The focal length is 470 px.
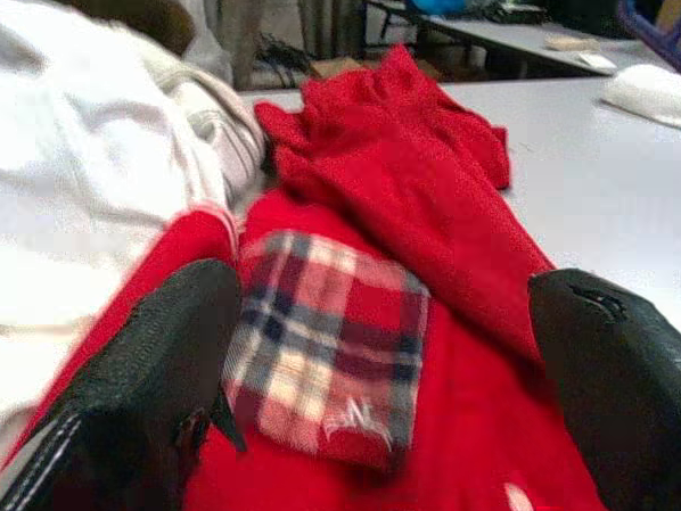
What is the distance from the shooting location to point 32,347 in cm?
14.9

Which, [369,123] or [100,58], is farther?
[369,123]

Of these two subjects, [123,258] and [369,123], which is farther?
[369,123]

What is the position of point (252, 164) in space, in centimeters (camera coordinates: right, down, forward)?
(-5.2, -5.4, 27.2)

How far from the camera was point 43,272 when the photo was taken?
16.7 cm

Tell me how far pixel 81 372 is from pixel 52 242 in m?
0.134

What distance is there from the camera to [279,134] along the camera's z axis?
12.25 inches

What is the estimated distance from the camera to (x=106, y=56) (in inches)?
8.28

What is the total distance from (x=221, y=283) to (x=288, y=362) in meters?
0.078

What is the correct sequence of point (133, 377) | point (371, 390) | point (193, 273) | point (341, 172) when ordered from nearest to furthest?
point (133, 377)
point (193, 273)
point (371, 390)
point (341, 172)

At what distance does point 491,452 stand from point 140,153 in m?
0.182

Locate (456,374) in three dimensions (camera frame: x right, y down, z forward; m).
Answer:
(0.045, 0.047, 0.178)

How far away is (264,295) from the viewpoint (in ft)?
0.577

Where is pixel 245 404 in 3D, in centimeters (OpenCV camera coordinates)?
(-3.1, 4.8, 14.8)

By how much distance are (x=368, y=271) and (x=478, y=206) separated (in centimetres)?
7.1

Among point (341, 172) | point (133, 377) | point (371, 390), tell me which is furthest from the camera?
point (341, 172)

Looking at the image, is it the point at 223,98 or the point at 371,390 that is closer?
the point at 371,390

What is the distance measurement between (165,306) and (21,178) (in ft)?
0.469

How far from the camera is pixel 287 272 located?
0.185 meters

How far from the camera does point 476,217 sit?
0.734 feet

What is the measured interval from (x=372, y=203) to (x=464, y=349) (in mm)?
86

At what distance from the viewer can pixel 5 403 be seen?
134 mm

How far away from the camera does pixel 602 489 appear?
2.86 inches
